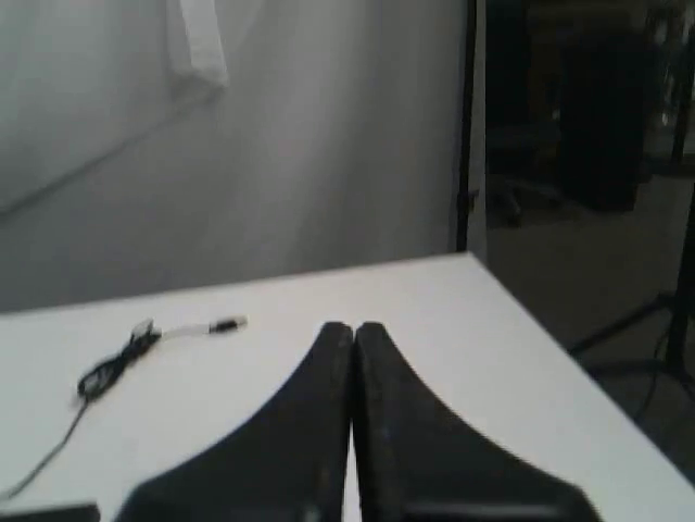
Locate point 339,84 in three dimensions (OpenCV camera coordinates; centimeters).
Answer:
(-1.4, -29.7, 103.2)

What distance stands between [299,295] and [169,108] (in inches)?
20.67

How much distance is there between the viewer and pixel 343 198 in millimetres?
1110

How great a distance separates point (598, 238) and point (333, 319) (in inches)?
98.78

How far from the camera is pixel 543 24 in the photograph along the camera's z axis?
3220mm

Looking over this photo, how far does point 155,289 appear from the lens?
108.7 cm

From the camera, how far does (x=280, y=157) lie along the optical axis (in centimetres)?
105.6

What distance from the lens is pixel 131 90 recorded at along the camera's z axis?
95.8 centimetres

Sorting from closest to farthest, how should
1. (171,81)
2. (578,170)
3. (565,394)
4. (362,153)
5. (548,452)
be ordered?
1. (548,452)
2. (565,394)
3. (171,81)
4. (362,153)
5. (578,170)

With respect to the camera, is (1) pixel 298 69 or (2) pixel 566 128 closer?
(1) pixel 298 69

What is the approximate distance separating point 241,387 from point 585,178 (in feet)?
9.88

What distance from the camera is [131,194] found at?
1.02m

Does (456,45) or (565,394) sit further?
(456,45)

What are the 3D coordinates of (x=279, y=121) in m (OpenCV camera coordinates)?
(-0.129, -0.226, 1.032)

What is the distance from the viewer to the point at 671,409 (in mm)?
1479

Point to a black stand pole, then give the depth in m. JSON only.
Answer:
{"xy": [469, 121], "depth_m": 1.094}

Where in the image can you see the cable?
[110, 371]

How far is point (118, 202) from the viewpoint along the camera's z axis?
3.345 ft

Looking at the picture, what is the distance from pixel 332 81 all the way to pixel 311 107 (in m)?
0.06
